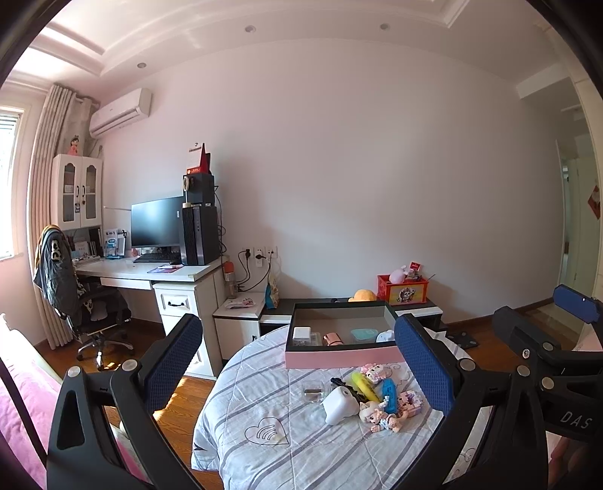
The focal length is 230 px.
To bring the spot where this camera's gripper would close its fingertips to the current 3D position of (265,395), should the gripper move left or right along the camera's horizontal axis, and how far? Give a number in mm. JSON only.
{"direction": "left", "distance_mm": 55}

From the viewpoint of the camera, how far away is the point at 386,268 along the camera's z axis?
159.3cm

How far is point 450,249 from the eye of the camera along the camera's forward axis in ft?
5.055

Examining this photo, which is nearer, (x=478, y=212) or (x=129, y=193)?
(x=478, y=212)

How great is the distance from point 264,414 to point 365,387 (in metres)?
0.181

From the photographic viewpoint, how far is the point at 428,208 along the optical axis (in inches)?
59.66

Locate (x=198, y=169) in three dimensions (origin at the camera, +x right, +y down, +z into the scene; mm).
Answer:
(-623, -499, 1324)

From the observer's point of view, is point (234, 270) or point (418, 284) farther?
point (234, 270)

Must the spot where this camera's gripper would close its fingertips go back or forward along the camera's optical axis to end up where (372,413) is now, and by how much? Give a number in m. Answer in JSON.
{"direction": "forward", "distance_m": 0.140}

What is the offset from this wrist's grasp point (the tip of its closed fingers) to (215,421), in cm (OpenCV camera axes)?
(-13.4, 25.2, 15.6)

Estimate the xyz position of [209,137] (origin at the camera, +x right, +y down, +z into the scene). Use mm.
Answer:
(-667, -849, 1552)

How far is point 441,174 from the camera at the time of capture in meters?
1.473

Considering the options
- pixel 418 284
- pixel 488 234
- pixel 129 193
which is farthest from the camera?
pixel 129 193

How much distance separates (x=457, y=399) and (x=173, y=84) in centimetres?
242.5

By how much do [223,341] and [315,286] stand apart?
743 mm

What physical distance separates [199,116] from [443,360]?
6.613 ft

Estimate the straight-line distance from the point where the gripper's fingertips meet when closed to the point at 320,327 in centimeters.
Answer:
52.3

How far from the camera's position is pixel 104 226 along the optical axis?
172.7cm

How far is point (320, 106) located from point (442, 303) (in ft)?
5.966

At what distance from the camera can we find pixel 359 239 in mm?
1578

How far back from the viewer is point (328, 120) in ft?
4.872

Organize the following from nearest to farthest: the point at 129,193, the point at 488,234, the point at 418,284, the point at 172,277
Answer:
the point at 172,277
the point at 418,284
the point at 488,234
the point at 129,193

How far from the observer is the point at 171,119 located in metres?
1.548

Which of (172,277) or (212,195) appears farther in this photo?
(212,195)

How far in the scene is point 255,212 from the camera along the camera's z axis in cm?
159.8

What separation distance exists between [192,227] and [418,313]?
1.497m

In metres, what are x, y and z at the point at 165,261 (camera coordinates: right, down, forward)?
(-0.930, 0.095, 1.457)
